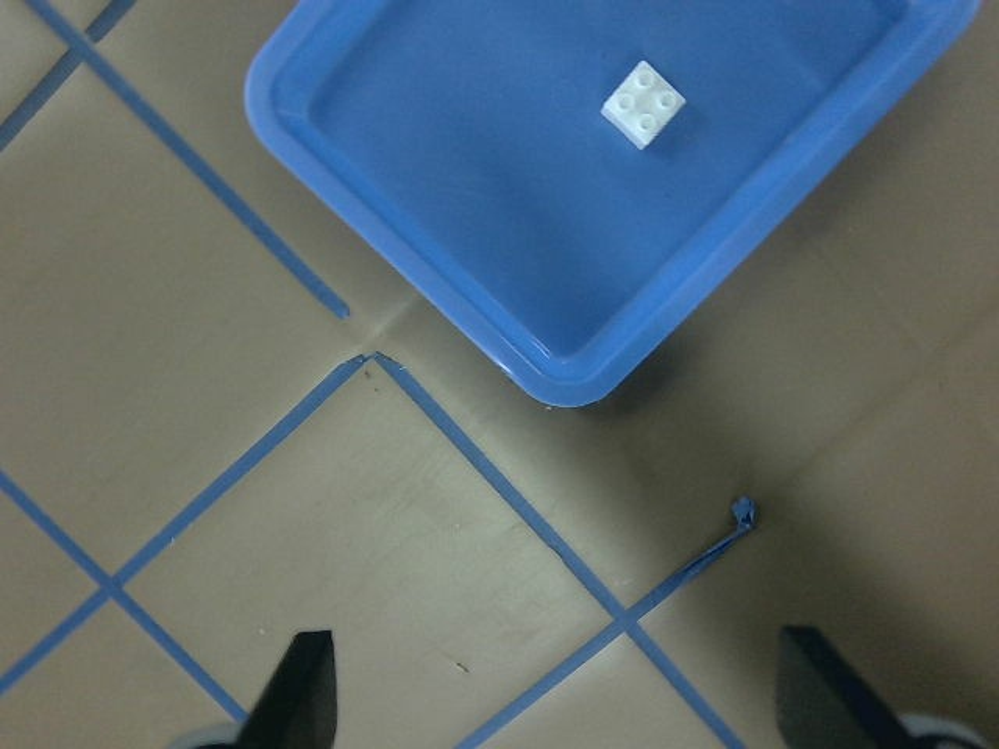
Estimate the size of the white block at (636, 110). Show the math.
True span ~ 3.5 cm
Opposite edges: (620, 128), (665, 81)
Span in pixels = sqrt((665 - 620)**2 + (128 - 81)**2) = 65 px
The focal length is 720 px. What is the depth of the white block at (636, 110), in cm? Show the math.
Depth = focal length * true span / span in pixels = 720 * 3.5 / 65 = 38.8 cm
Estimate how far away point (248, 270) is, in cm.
44.1
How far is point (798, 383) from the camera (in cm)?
44.1
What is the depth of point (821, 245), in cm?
42.7
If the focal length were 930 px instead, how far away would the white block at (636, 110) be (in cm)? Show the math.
Depth = focal length * true span / span in pixels = 930 * 3.5 / 65 = 50.1 cm
